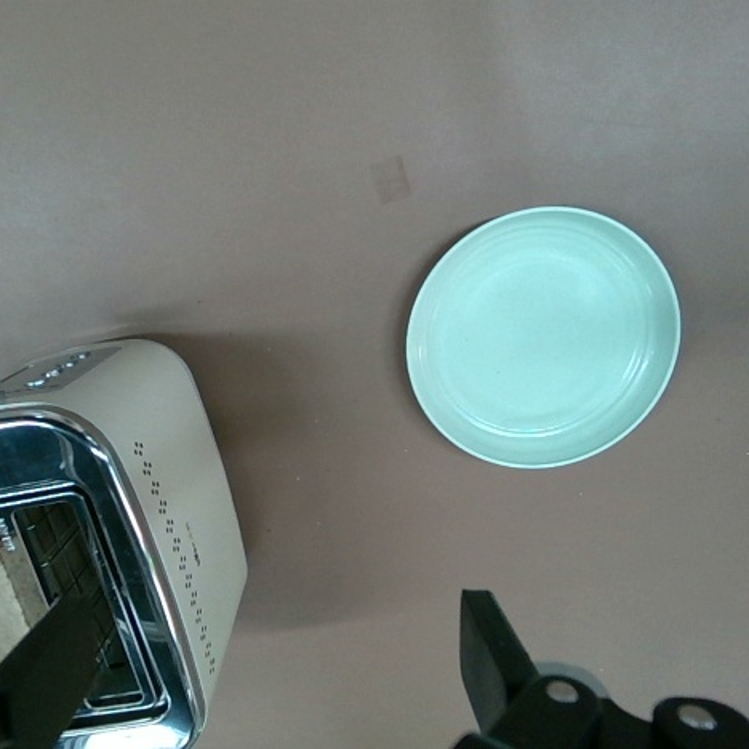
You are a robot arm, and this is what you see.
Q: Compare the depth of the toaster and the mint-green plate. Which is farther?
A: mint-green plate
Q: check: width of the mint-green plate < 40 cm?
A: Yes.
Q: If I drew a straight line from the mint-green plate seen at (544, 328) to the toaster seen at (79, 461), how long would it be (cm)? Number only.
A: 34.2
